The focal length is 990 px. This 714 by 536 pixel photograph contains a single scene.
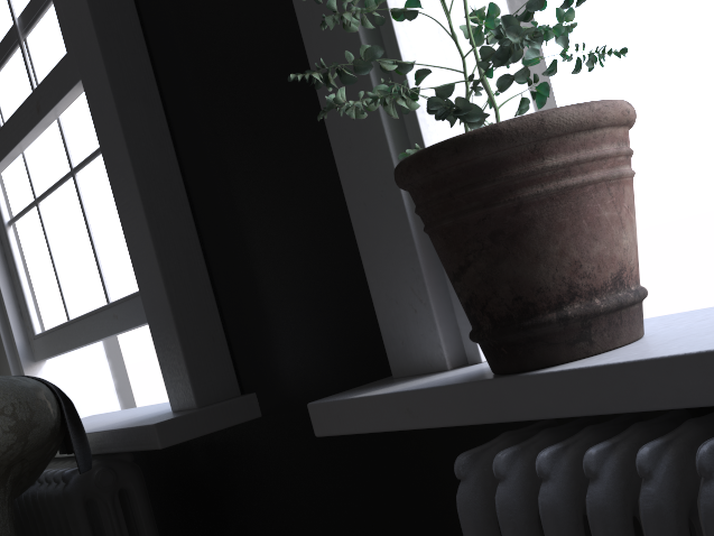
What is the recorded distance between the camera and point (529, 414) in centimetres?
139

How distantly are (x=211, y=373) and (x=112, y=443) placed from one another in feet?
1.18

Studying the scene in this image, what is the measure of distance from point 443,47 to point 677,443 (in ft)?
3.39

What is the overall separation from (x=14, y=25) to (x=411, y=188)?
2331mm

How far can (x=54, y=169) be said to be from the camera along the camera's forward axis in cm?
353

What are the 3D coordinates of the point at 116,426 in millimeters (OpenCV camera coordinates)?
(-687, 455, 2895)

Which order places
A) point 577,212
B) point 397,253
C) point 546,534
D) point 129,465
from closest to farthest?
point 546,534, point 577,212, point 397,253, point 129,465

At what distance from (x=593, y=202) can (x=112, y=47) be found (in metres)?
1.78

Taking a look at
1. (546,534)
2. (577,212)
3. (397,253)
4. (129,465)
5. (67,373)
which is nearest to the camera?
(546,534)

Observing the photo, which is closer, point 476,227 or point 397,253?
point 476,227

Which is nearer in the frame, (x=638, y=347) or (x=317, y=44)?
(x=638, y=347)

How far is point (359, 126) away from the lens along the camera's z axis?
6.09 ft

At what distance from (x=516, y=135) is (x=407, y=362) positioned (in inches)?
26.4

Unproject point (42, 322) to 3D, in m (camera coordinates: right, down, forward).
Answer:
(-1.22, 0.22, 4.00)

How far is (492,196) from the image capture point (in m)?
1.35

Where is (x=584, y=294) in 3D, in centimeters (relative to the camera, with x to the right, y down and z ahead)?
(32, 4, 136)

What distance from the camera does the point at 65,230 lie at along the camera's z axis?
11.7 feet

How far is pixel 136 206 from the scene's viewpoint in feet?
9.04

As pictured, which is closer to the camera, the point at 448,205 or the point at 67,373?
the point at 448,205

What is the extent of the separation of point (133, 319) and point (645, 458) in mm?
2267

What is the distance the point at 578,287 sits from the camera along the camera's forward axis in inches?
53.6

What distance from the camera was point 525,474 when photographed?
53.1 inches

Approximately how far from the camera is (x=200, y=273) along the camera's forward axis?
9.10 feet
